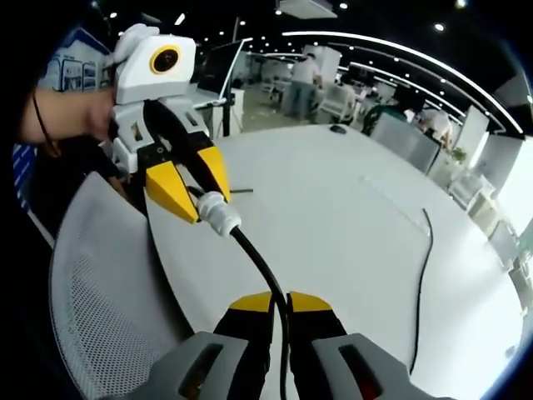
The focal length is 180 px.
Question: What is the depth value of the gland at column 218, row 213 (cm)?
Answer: About 11.2cm

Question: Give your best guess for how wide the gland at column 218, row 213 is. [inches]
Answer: About 0.7in

